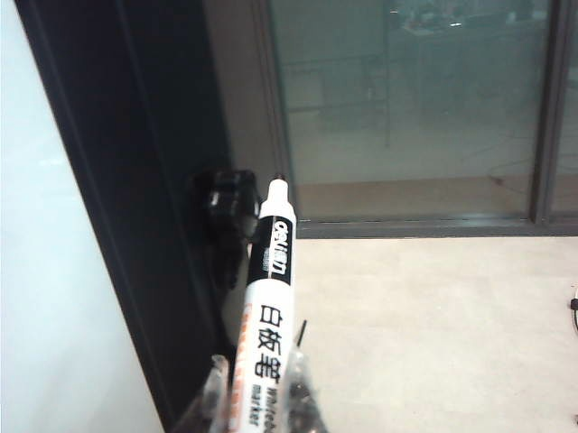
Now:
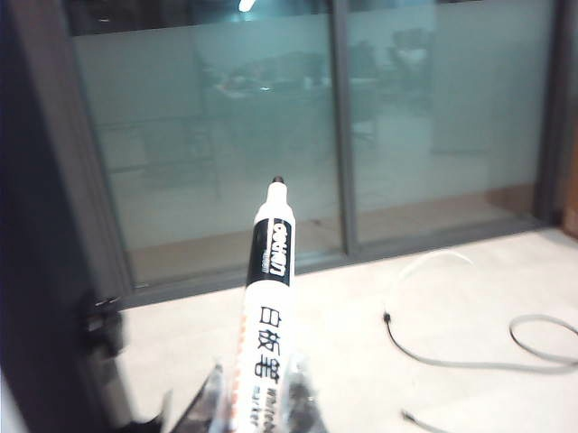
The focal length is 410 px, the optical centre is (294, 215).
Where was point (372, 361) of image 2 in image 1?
[544, 348]
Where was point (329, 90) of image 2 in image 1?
[542, 25]
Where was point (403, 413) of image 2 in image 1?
[576, 417]
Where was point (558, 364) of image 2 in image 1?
out of view
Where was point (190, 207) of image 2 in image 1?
[358, 151]
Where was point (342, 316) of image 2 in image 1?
[514, 291]
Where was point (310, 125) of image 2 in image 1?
[510, 65]
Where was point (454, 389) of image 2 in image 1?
out of view
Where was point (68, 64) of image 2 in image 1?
[261, 0]
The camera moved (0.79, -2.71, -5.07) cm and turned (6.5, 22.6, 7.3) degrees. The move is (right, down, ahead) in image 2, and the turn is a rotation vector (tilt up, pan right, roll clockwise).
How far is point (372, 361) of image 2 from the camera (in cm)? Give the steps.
Same point in image 1: (544, 348)
Lens distortion: small
Corrected for the turn = (544, 348) rotated by (-6.5, -22.6, -7.3) degrees = (378, 358)
Shift in x = 378 - 372 = 6 px, too small to triangulate
Estimated depth ≈ 137.4 cm
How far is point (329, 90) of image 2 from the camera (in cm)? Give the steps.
Same point in image 1: (542, 25)
Lens distortion: small
Corrected for the turn = (542, 25) rotated by (-6.5, -22.6, -7.3) degrees = (332, 83)
Shift in y = 83 - 90 = -7 px, too small to triangulate
Estimated depth ≈ 174.7 cm
